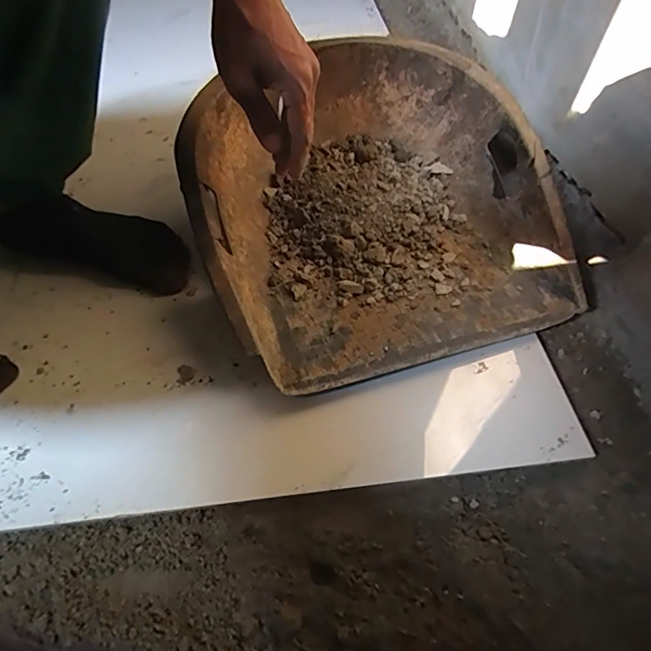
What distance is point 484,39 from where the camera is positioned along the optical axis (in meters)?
0.791

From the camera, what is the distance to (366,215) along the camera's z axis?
0.577 m

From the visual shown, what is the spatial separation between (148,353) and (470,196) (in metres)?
0.458

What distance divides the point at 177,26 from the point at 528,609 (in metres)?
1.160

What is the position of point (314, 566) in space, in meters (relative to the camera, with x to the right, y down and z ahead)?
(-0.009, 0.209, 0.399)

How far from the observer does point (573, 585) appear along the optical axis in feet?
1.321

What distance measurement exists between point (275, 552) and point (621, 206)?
52.4cm

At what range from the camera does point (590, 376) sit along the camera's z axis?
517 millimetres

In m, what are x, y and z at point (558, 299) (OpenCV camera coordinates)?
(0.271, -0.030, 0.536)

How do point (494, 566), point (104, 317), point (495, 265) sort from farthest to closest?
point (495, 265) > point (104, 317) > point (494, 566)

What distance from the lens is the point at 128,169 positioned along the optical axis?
27.74 inches

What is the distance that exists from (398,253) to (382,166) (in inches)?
5.30

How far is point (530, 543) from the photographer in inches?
16.58

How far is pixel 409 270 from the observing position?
1.824ft

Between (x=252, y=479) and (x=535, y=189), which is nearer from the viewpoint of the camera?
(x=252, y=479)

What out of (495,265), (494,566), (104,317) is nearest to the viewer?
(494,566)

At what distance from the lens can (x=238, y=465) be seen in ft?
1.389

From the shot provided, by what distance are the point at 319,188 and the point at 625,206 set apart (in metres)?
0.359

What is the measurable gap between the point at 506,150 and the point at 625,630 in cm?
51.4

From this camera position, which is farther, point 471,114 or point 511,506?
point 471,114

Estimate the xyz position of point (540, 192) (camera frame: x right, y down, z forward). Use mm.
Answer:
(256, -158, 550)

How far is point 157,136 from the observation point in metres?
0.746
